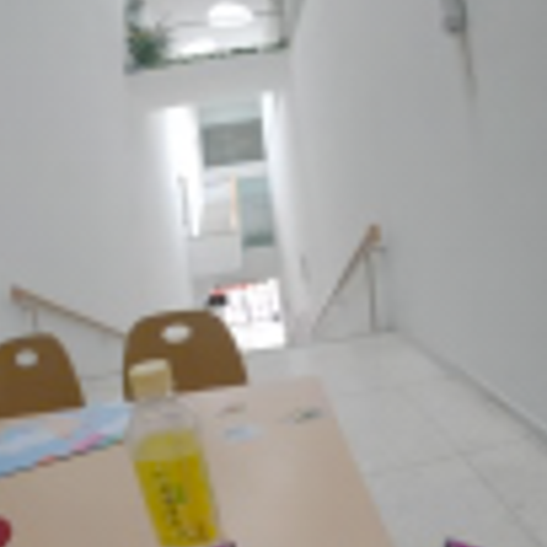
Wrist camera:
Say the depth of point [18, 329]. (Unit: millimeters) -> It's about 4146 millimeters away.
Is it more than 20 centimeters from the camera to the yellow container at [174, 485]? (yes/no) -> yes
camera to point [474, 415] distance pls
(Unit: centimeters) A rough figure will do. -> Estimated at 208 centimeters.
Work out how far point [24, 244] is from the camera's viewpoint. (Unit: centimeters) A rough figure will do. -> Depth: 427 centimeters.
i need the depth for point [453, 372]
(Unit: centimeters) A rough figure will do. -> Its depth is about 269 centimeters.
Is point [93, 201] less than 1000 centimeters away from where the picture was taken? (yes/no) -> yes
